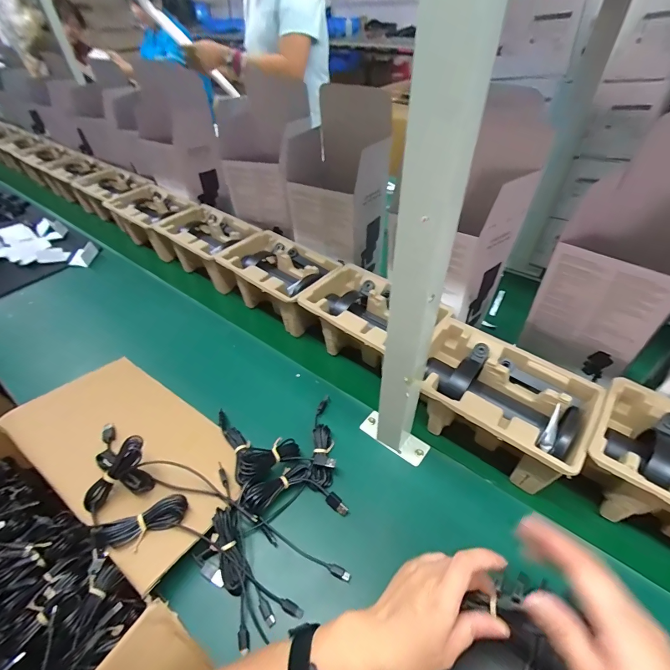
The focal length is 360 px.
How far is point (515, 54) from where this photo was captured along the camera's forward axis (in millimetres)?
616

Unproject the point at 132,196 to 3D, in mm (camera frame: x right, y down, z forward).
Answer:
(-537, -366, 942)

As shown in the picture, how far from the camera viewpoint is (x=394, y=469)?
0.535 meters

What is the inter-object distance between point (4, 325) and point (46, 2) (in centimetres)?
131.6

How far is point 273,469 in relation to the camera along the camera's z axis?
1.565ft

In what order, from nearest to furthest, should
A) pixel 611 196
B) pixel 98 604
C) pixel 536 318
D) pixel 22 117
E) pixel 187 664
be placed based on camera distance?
pixel 187 664 < pixel 98 604 < pixel 611 196 < pixel 536 318 < pixel 22 117

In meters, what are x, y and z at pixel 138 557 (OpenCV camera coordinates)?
(-0.216, 0.245, 0.390)

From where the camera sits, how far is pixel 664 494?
0.362 m

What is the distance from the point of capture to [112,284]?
1.065m

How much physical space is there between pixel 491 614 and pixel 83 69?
208.5 centimetres

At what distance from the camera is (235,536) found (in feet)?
1.365

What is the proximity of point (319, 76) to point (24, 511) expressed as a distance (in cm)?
136.3

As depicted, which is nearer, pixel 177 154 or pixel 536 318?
pixel 536 318

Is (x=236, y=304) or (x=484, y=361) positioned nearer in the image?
(x=484, y=361)

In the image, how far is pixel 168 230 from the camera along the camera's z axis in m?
0.795

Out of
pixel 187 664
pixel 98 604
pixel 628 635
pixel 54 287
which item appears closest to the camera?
pixel 628 635

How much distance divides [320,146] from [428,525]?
0.693 meters

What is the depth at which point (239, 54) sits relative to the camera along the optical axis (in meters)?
1.061

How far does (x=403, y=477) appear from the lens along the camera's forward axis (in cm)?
53.2

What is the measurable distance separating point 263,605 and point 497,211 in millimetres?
558

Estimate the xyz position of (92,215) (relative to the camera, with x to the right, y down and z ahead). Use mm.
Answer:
(-738, -362, 1081)

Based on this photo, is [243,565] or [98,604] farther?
[98,604]

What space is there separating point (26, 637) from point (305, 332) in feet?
1.796
